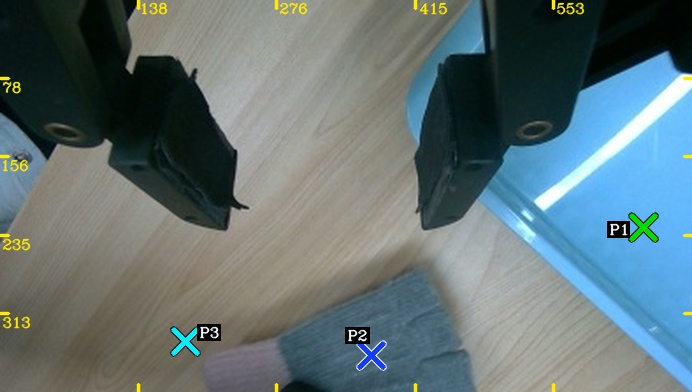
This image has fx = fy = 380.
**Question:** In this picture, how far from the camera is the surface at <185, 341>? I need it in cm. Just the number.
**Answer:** 27.0

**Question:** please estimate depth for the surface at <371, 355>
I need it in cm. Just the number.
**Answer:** 21.6

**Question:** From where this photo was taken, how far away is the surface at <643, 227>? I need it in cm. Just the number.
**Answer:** 19.9

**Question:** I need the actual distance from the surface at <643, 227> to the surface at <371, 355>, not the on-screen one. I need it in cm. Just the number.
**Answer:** 16.4

